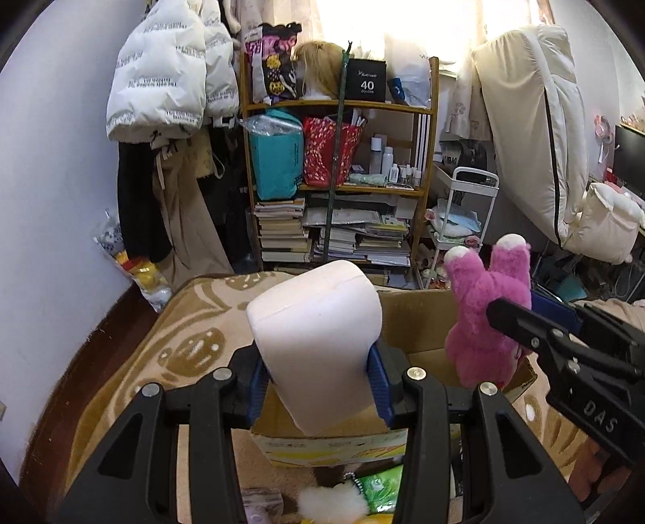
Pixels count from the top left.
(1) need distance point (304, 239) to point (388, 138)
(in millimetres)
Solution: 584 mm
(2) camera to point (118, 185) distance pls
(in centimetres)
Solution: 63 cm
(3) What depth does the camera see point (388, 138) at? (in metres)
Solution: 0.97 m
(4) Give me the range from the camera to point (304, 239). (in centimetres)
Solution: 101 cm
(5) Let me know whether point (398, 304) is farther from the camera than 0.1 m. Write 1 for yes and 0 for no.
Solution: 1
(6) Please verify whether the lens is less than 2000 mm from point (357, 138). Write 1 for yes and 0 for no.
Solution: 1
